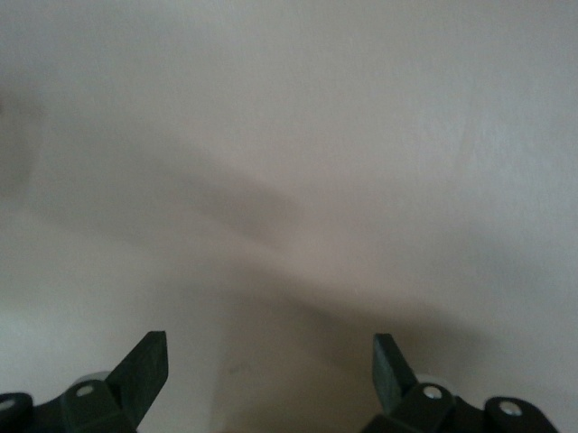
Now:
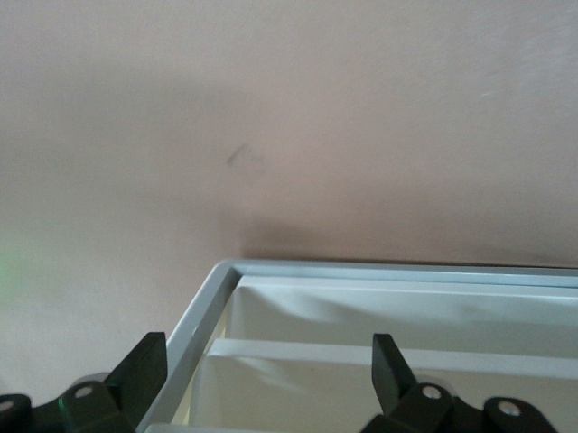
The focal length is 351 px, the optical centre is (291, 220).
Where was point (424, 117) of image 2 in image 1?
hidden
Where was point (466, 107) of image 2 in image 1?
hidden
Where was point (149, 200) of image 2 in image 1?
hidden
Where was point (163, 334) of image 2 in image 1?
on the gripper
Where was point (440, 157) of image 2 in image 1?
hidden
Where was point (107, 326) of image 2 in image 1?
out of view
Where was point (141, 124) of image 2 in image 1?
hidden
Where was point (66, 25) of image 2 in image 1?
[116, 266]
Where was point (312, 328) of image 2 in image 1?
out of view
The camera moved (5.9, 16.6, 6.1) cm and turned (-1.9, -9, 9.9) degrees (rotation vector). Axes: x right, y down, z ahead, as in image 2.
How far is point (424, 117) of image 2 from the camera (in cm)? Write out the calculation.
Match in image 1: hidden, so can't triangulate
Depth ≈ 21.2 cm
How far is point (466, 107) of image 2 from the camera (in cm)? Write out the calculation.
Match in image 1: hidden, so can't triangulate
Depth ≈ 20.7 cm
